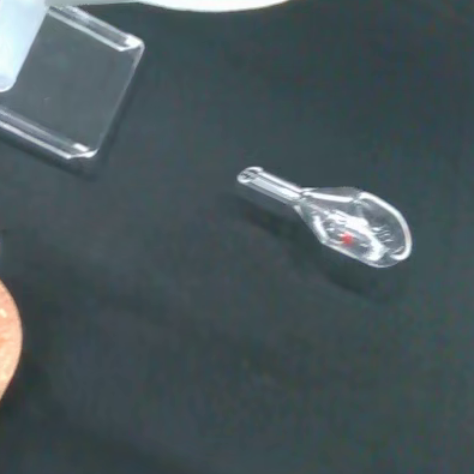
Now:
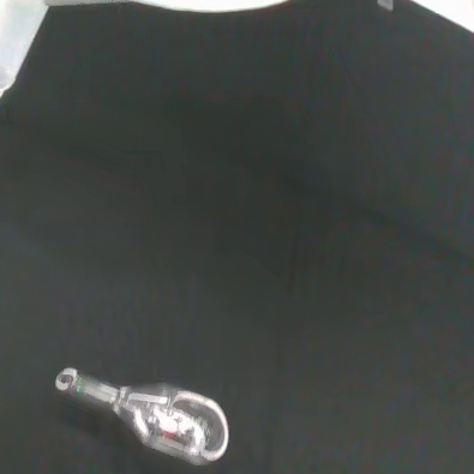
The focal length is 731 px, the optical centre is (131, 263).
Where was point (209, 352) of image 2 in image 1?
[382, 170]
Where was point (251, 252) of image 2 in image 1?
[419, 82]
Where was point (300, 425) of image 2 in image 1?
out of view
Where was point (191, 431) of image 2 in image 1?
[371, 234]
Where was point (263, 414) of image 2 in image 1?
[438, 232]
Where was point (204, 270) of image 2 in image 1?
[373, 95]
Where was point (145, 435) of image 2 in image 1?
[324, 235]
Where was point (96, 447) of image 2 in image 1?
[277, 242]
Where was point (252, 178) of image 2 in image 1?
[417, 13]
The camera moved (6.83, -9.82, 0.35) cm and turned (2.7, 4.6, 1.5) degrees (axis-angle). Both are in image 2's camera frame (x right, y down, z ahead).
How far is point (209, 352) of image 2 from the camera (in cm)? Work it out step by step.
Same point in image 1: (382, 170)
Lens distortion: small
With the camera's turn undone = (382, 170) rotated by (-2.7, -4.6, -1.5) degrees = (315, 201)
Shift in y = 201 − 352 = -151 px
Pixels from centre = 201 − 263 = -62 px
Depth = (focal length × move down − pixels from centre × move ahead) ÷ shift = (731 × (-9.82) − (-62) × 0.35) ÷ (-151) = (-7178.42 − (-21.7)) ÷ (-151) = -7156.72 ÷ (-151) = 47.4 cm
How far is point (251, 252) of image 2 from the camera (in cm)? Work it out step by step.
Same point in image 1: (419, 82)
Lens distortion: small
With the camera's turn undone = (419, 82) rotated by (-2.7, -4.6, -1.5) degrees = (346, 116)
Shift in y = 116 − 252 = -136 px
Pixels from centre = 116 − 263 = -147 px
Depth = (focal length × move down − pixels from centre × move ahead) ÷ shift = (731 × (-9.82) − (-147) × 0.35) ÷ (-136) = (-7178.42 − (-51.45)) ÷ (-136) = -7126.97 ÷ (-136) = 52.4 cm
